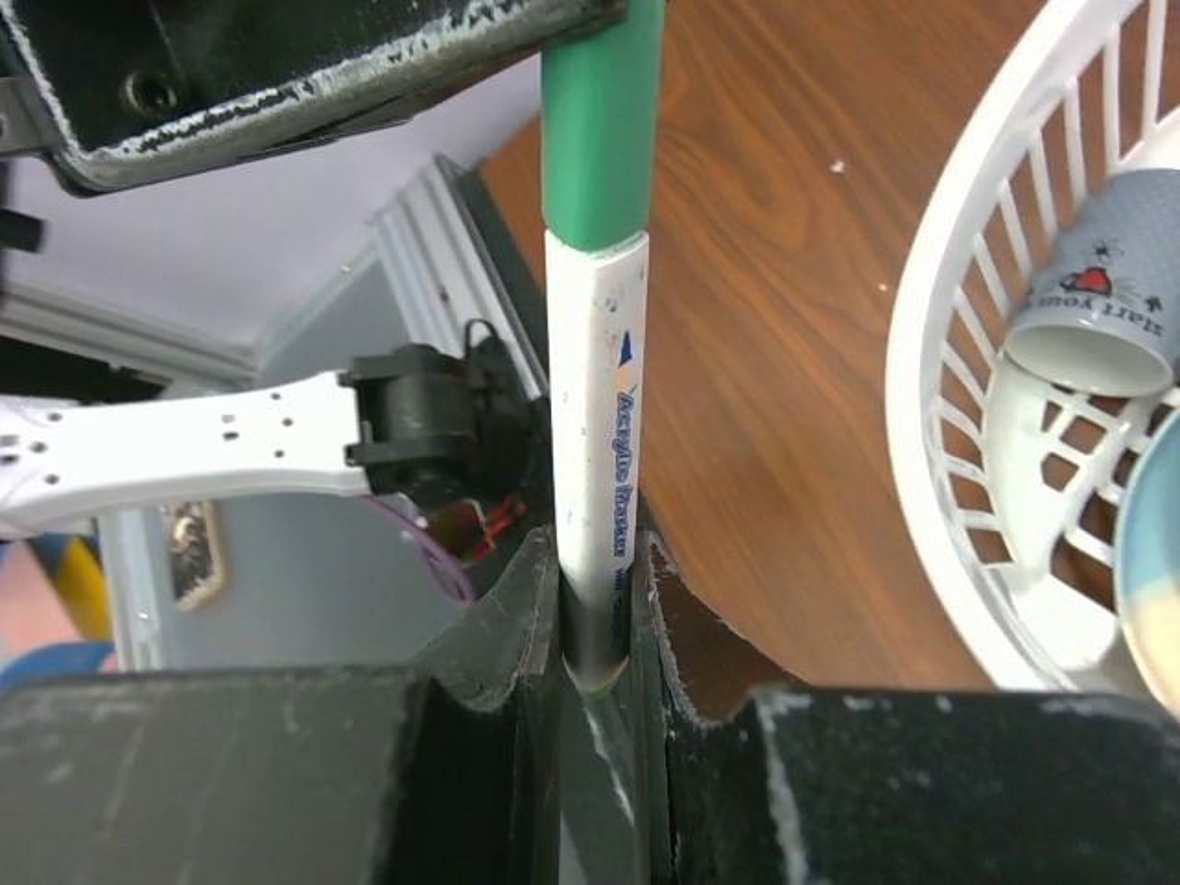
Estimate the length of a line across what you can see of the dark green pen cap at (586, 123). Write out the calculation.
Real span ≈ 1.2 cm
Edge pixels: (543, 120), (656, 128)
Apparent span = √((656 − 543)² + (128 − 120)²) = 113 px
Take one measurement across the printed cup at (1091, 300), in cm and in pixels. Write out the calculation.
Real span ≈ 9.1 cm
Edge pixels: (1091, 196), (1091, 393)
Apparent span = 393 − 196 = 197 px
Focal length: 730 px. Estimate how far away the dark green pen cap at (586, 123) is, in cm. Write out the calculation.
Depth = focal length × real span / apparent span = 730 × 1.2 / 113 = 7.8 cm
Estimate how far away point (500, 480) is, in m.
0.484
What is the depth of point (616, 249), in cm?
8.8
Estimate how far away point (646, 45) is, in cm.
6.9
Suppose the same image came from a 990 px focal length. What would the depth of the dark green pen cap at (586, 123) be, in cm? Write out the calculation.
Depth = focal length × real span / apparent span = 990 × 1.2 / 113 = 10.5 cm
